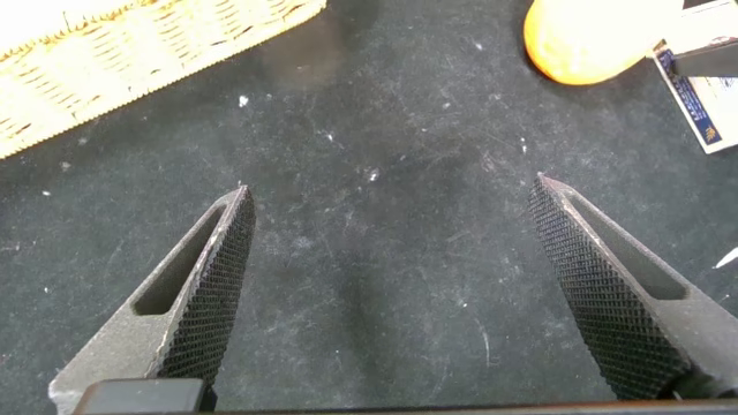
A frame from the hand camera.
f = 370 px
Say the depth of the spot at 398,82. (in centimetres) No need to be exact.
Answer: Depth: 24 centimetres.
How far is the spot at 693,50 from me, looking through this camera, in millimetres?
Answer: Close to 239 millimetres.
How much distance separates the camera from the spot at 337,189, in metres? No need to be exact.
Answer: 0.22 metres.
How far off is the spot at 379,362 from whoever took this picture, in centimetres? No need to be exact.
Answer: The depth is 20 centimetres.
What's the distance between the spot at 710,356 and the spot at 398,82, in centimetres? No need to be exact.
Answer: 21 centimetres
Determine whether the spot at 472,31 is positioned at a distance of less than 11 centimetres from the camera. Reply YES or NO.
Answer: NO
